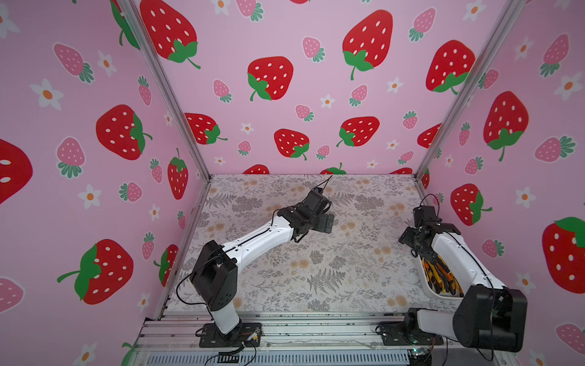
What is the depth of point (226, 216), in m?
1.07
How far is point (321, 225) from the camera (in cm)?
75.9
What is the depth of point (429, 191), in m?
1.20
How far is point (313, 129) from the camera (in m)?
1.05
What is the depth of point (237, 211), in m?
1.09
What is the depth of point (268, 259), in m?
0.93
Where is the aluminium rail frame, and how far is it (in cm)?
(288, 339), 74.9 cm
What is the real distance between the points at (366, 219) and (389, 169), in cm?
38.6
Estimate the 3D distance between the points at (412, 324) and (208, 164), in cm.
114.6
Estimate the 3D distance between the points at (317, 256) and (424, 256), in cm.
39.9
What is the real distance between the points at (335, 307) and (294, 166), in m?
0.72
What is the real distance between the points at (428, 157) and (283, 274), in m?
0.94
